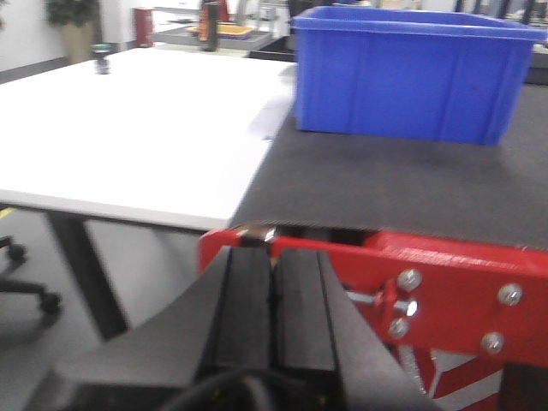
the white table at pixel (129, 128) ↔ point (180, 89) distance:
369 mm
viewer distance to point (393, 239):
400 mm
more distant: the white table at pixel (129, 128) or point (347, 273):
the white table at pixel (129, 128)
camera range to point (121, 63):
1352 mm
